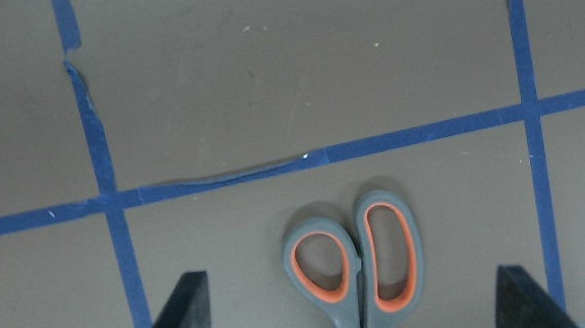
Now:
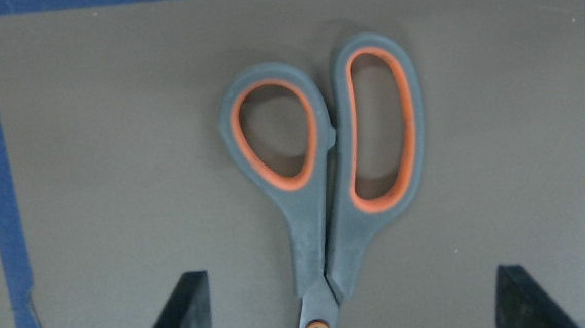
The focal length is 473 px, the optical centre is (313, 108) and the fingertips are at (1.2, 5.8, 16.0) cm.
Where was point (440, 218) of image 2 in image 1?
[440, 307]
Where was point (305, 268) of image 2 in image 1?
out of view
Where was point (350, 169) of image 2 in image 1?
[373, 283]
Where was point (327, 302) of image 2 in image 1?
out of view
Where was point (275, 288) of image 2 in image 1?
out of view
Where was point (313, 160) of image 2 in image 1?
[348, 281]
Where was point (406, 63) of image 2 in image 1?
[405, 209]
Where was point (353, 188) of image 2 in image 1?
[376, 295]
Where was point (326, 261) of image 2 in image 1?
out of view
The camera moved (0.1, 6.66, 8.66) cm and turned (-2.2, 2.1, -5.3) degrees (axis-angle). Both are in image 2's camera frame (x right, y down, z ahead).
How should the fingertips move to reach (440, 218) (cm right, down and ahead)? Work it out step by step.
Match in image 1: (440, 307)
Lens distortion: small
Corrected for the turn = (440, 307) rotated by (2.2, -2.1, 5.3) degrees = (402, 294)
Parallax in y = 294 - 218 = 76 px
Pixels from centre = 294 - 108 = 186 px
Depth = (focal length * move down - pixels from centre * move ahead) / parallax = (473 * 6.66 - 186 * 8.66) / 76 = (3150.18 - 1610.76) / 76 = 1539.42 / 76 = 20.3 cm
Right of the camera = (x - centre x) * depth / focal length = (440 - 313) * 20.3 / 473 = 5.5 cm
Down from the camera = (y - centre y) * depth / focal length = (218 - 108) * 20.3 / 473 = 4.7 cm
Offset = (right, down, depth) - fingertips = (5.5, 4.7, 20.3) - (1.2, 5.8, 16.0) = (4.3, -1.1, 4.3) cm
Between the fingers? no
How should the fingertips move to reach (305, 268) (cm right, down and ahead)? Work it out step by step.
Match in image 1: out of view, so can't triangulate
Depth by eye ≈ 18.2 cm
Right of the camera = (x - centre x) * depth / focal length = (305 - 313) * 18.2 / 473 = -0.3 cm
Down from the camera = (y - centre y) * depth / focal length = (268 - 108) * 18.2 / 473 = 6.2 cm
Offset = (right, down, depth) - fingertips = (-0.3, 6.2, 18.2) - (1.2, 5.8, 16.0) = (-1.5, 0.4, 2.2) cm
Between the fingers? no
